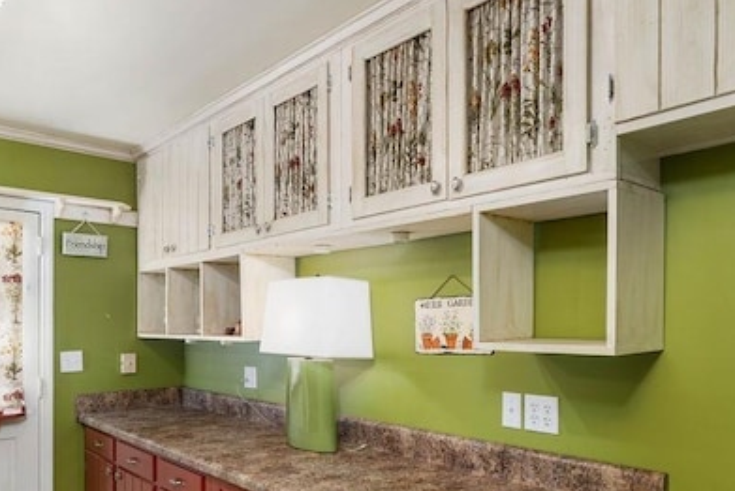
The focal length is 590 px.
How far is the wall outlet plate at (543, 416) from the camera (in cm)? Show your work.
Edge pixels: (541, 395), (541, 433)
Physical span ≈ 11.9 cm
Span in pixels = 433 − 395 = 38 px
Distance = focal length × physical span / span in pixels = 590 × 11.9 / 38 = 184.8 cm
